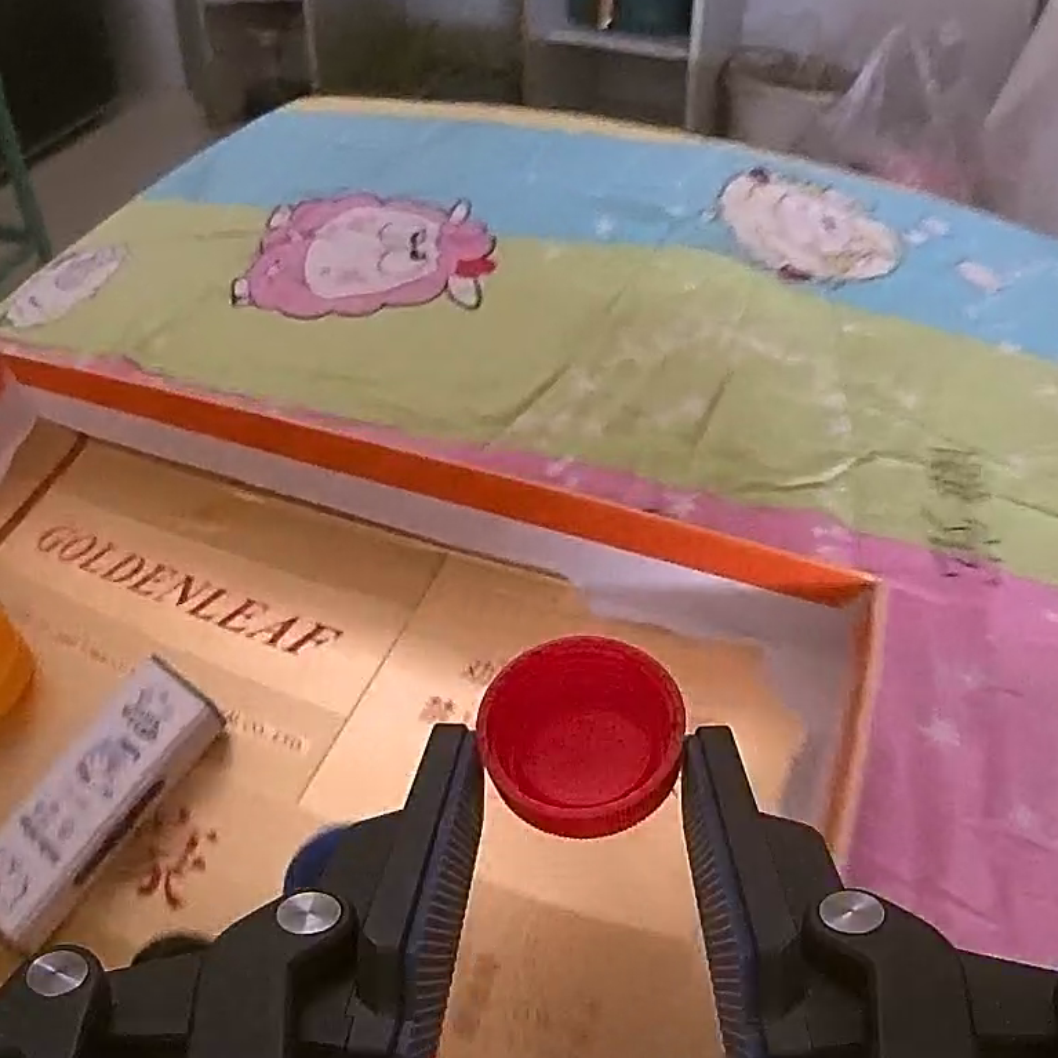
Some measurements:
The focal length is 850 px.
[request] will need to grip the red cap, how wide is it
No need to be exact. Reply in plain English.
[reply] The width of the red cap is 3cm.
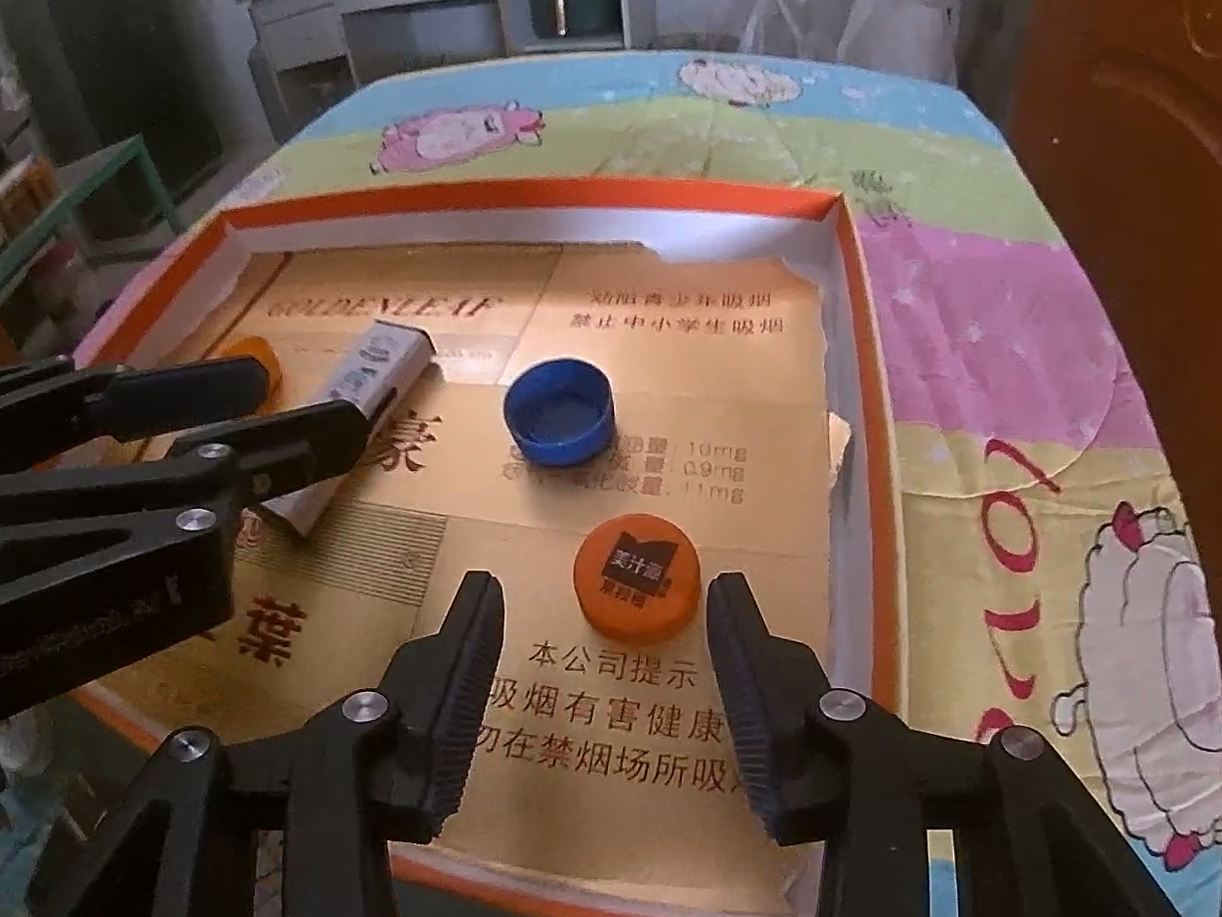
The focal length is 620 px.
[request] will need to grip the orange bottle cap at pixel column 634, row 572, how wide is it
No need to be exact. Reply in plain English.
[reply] The width of the orange bottle cap at pixel column 634, row 572 is 3cm.
